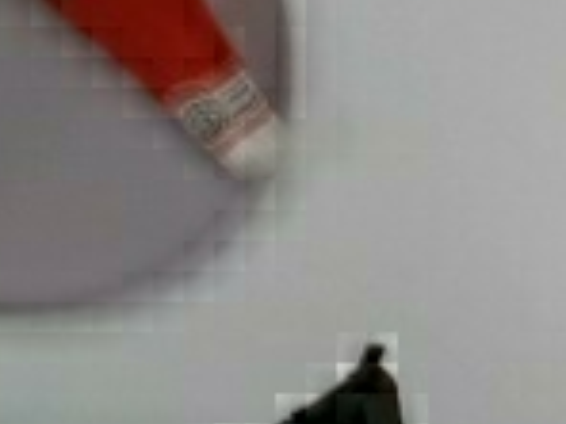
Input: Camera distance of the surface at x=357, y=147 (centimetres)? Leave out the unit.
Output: 54.7
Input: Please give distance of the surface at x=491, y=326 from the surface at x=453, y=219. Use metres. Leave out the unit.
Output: 0.053
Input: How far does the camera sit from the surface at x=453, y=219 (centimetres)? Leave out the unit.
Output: 54.6
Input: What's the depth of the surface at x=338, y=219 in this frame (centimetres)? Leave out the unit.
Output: 54.7
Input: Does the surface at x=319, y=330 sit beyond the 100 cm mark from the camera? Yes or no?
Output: no
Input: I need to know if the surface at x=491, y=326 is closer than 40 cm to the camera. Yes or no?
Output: no
